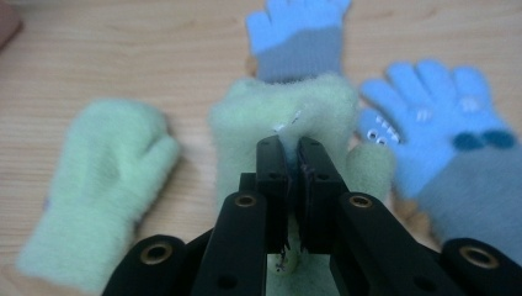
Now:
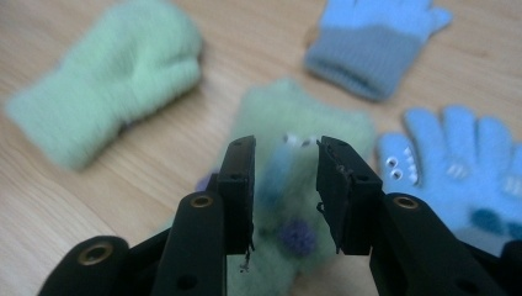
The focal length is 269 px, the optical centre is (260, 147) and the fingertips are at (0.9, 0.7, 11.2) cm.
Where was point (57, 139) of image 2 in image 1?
[83, 270]
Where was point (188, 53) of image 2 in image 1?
[159, 132]
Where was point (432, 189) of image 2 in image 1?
[414, 140]
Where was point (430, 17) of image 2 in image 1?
[335, 5]
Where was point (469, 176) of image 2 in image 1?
[434, 114]
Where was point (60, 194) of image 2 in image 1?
out of view
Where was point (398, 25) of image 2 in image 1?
[315, 24]
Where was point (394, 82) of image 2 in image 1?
[337, 69]
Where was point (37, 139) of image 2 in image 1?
[64, 280]
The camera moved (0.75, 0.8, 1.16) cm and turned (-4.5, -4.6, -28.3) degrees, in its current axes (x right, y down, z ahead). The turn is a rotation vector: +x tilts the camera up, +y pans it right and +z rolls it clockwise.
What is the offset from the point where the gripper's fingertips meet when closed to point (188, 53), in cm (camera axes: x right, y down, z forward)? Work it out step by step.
Match in image 1: (159, 132)
Lens distortion: small
With the camera's turn undone = (159, 132) rotated by (4.5, 4.6, 28.3) degrees = (205, 72)
Parallax in y = 72 - 53 = 19 px
Pixels from centre = 72 - 147 = -75 px
Depth = (focal length · move down - pixels from centre · move ahead) / parallax = (269 · 0.8 - (-75) · 1.16) / 19 = (215.2 - (-87)) / 19 = 302.2 / 19 = 15.9 cm
Right of the camera = (x - centre x) · depth / focal length = (188 - 260) · 15.9 / 269 = -4.3 cm
Down from the camera = (y - centre y) · depth / focal length = (53 - 147) · 15.9 / 269 = -5.6 cm
From the fingertips = (right, down, depth) - fingertips = (-4.3, -5.6, 15.9) - (0.9, 0.7, 11.2) = (-5.2, -6.3, 4.7) cm
Would closing now pinch that exact spot? no
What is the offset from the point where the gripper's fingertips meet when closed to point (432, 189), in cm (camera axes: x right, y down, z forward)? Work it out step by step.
Match in image 1: (414, 140)
Lens distortion: small
With the camera's turn undone = (414, 140) rotated by (4.5, 4.6, 28.3) degrees = (431, 201)
Parallax in y = 201 - 189 = 12 px
Pixels from centre = 201 - 147 = 54 px
Depth = (focal length · move down - pixels from centre · move ahead) / parallax = (269 · 0.8 - 54 · 1.16) / 12 = (215.2 - 62.64) / 12 = 152.56 / 12 = 12.7 cm
Right of the camera = (x - centre x) · depth / focal length = (432 - 260) · 12.7 / 269 = 8.1 cm
Down from the camera = (y - centre y) · depth / focal length = (189 - 147) · 12.7 / 269 = 2.0 cm
From the fingertips = (right, down, depth) - fingertips = (8.1, 2.0, 12.7) - (0.9, 0.7, 11.2) = (7.2, 1.3, 1.5) cm
Would closing now pinch that exact spot? no
